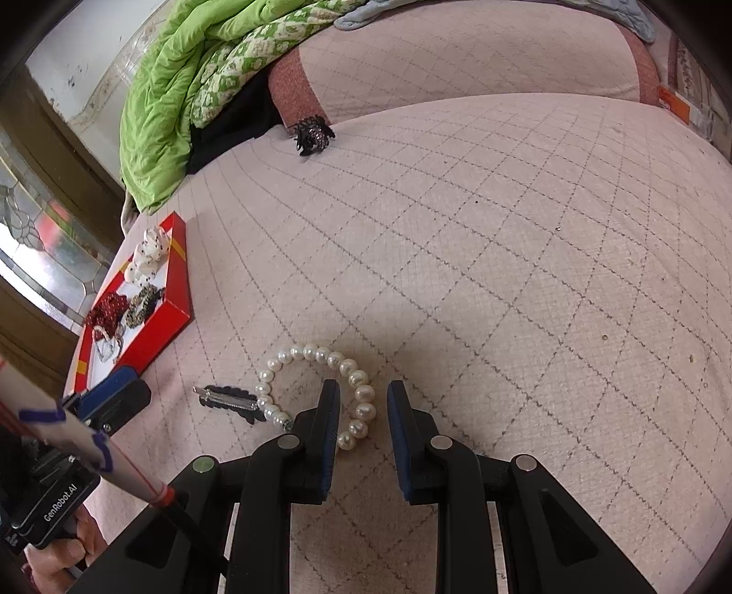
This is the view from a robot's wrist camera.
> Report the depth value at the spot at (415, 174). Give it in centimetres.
22.2 cm.
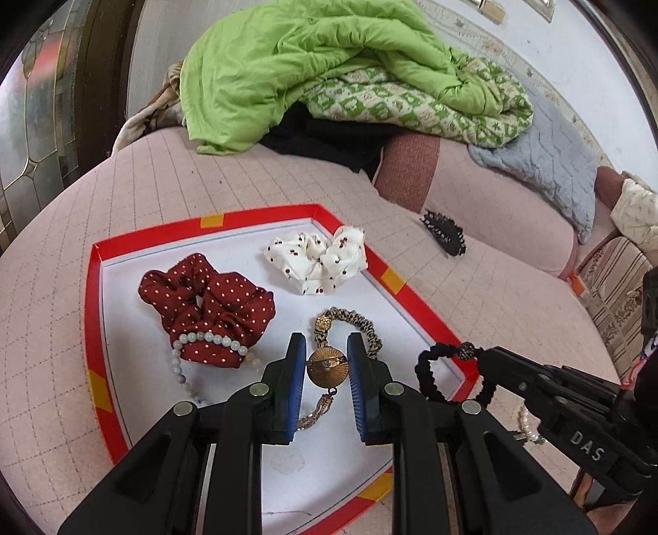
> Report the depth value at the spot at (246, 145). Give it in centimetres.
39.7 cm.
